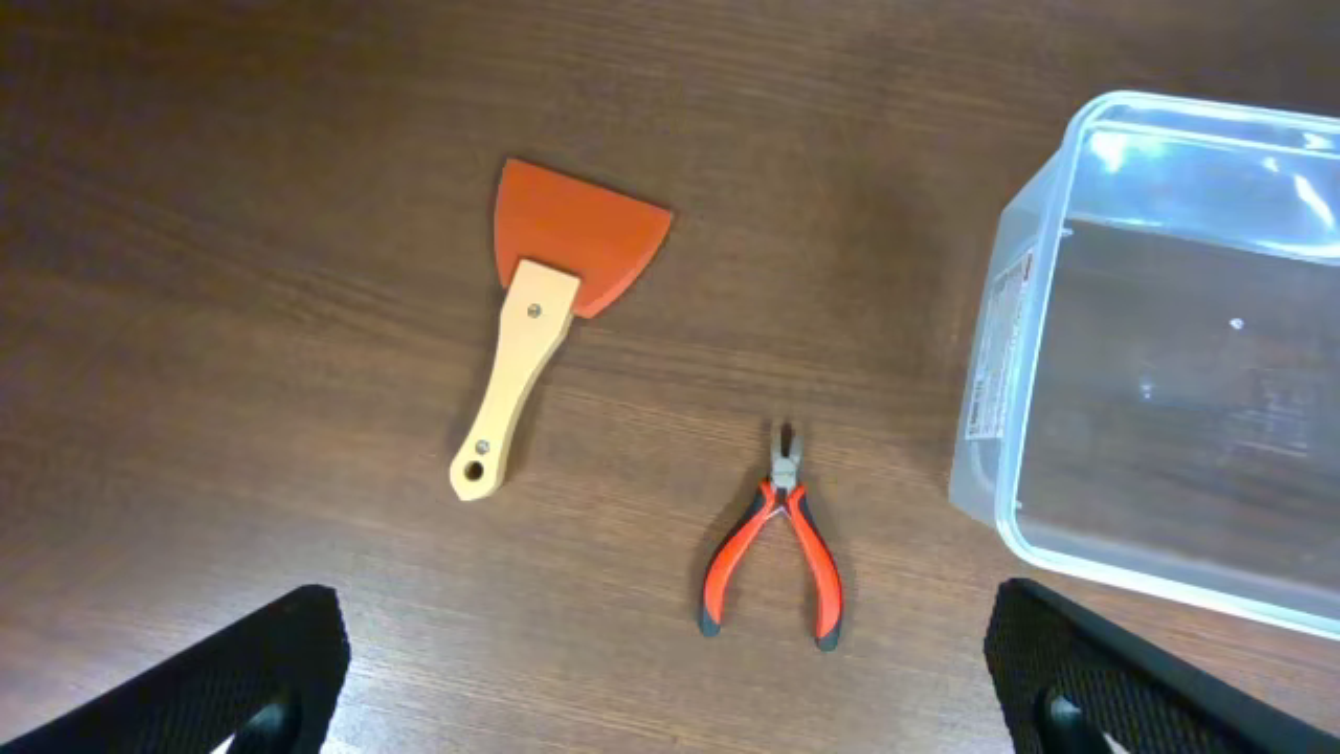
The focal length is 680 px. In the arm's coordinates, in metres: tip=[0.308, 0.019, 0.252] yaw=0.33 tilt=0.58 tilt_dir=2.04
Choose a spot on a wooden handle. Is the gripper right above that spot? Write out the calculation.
Wooden handle: pixel (541, 294)
Where the gripper would land: (712, 501)
Gap right in the picture: about -0.089 m
Gap up in the picture: about 0.107 m
Picture right, in the arm's axes = (cos(yaw), sin(yaw)) = (cos(0.33), sin(0.33)) = (0.946, 0.324)
Picture up, in the arm's axes = (-sin(yaw), cos(yaw)) = (-0.324, 0.946)
Move = gap right * picture right + gap up * picture up = -0.089 * (0.946, 0.324) + 0.107 * (-0.324, 0.946) = (-0.119, 0.072) m
New position = tip + move = (0.308, 0.019) + (-0.119, 0.072) = (0.189, 0.091) m
Distance to move = sqrt((-0.119)^2 + 0.072^2) = 0.139 m
Lined up (within 0.02 m)? 0.139 >= 0.02, so no
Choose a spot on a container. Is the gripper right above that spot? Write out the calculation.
Container: pixel (1146, 451)
Where the gripper would land: (712, 501)
Gap right in the picture: about 0.218 m
Gap up in the picture: about 0.027 m
Picture right, in the arm's axes = (cos(yaw), sin(yaw)) = (cos(0.33), sin(0.33)) = (0.946, 0.324)
Picture up, in the arm's axes = (-sin(yaw), cos(yaw)) = (-0.324, 0.946)
Move = gap right * picture right + gap up * picture up = 0.218 * (0.946, 0.324) + 0.027 * (-0.324, 0.946) = (0.197, 0.096) m
New position = tip + move = (0.308, 0.019) + (0.197, 0.096) = (0.505, 0.115) m
Distance to move = sqrt(0.197^2 + 0.096^2) = 0.219 m
Lined up (within 0.02 m)? 0.219 >= 0.02, so no
